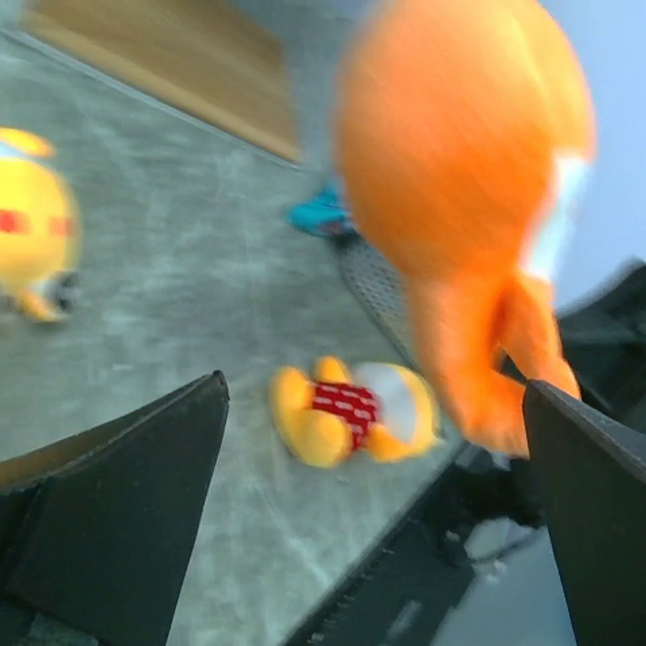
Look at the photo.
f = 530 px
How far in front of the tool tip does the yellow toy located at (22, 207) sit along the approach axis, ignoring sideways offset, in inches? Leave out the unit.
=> 5.9
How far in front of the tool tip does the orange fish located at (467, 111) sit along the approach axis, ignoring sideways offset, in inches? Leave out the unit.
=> 3.1
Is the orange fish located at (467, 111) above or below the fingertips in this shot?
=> Above.
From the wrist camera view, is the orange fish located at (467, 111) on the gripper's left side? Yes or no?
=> No.
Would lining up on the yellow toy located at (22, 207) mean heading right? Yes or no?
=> No.
